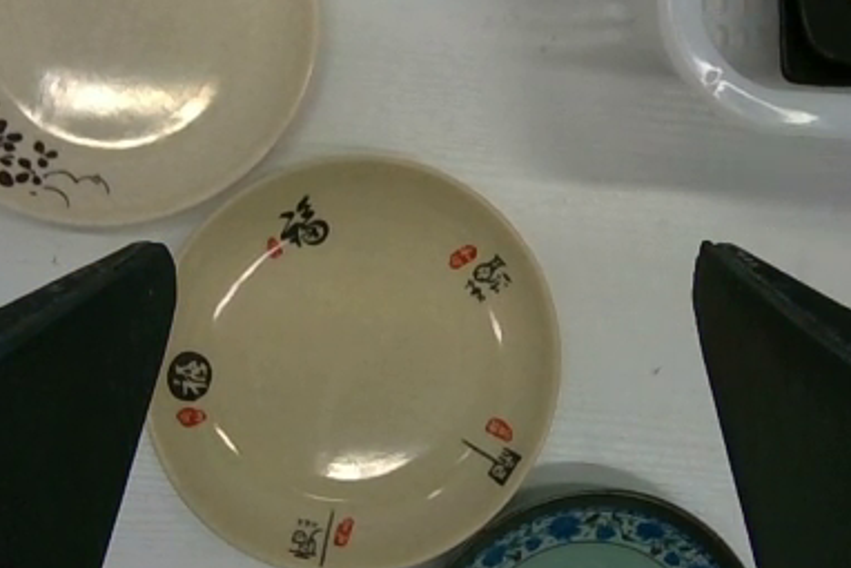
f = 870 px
in this photo, which way does the swatch plate at x=101, y=16 have to slide to end up at the character plate at x=350, y=359: right or left?

right

If the robot picked up the character plate at x=350, y=359, which way would it have to carry it in the image to reach the swatch plate at x=101, y=16, down or up?

up

